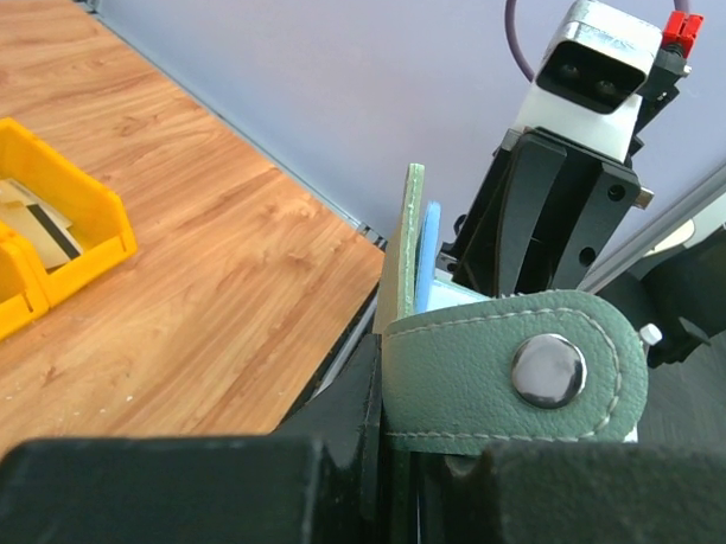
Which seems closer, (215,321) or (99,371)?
(99,371)

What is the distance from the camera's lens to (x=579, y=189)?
9.58 inches

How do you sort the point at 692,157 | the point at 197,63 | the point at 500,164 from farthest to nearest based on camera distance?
the point at 197,63 > the point at 692,157 > the point at 500,164

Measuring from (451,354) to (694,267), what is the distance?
114.49 inches

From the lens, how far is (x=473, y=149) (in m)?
0.853

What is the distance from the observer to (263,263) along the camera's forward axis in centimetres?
73.9

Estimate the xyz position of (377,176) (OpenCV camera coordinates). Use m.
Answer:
(0.029, -0.175, 0.942)

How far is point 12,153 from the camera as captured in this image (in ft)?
1.908

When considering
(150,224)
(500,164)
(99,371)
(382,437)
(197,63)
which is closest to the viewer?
(382,437)

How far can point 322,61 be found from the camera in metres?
0.873

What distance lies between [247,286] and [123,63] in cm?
45.5

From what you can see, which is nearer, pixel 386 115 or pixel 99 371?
pixel 99 371

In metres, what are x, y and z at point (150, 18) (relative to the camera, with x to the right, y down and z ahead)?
(-0.377, -0.451, 0.946)

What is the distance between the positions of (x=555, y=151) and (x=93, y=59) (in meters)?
0.821

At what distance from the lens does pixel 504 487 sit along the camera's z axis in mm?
32

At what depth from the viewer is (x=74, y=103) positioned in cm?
74.4

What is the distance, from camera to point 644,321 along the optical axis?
2.328 meters

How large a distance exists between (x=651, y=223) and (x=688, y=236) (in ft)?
7.421

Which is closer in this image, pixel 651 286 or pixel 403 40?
pixel 403 40

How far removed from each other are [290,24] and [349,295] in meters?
0.462

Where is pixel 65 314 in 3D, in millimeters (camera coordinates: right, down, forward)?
(-303, 44, 547)

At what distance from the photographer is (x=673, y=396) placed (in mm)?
2938

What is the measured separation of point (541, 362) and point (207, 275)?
64.7 centimetres
